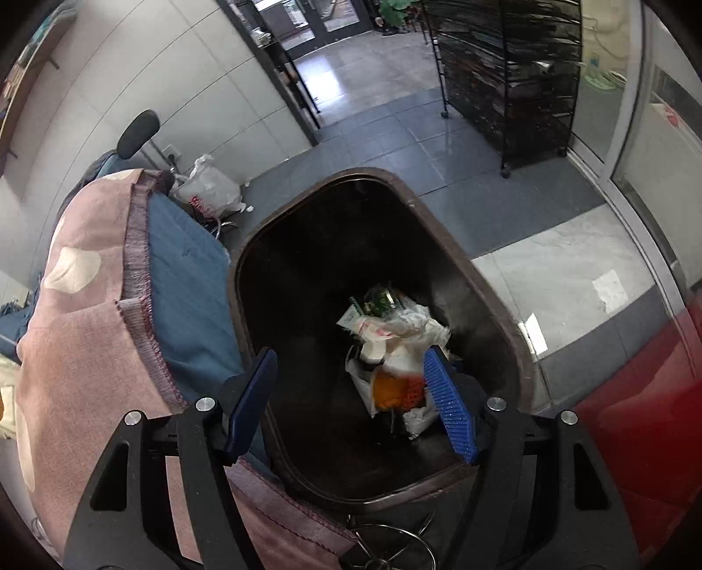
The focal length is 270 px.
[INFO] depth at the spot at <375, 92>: 1.582 m.
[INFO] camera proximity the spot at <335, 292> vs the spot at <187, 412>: The spot at <187, 412>.
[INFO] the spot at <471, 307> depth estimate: 0.210 m.
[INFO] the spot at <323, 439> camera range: 0.254 m.
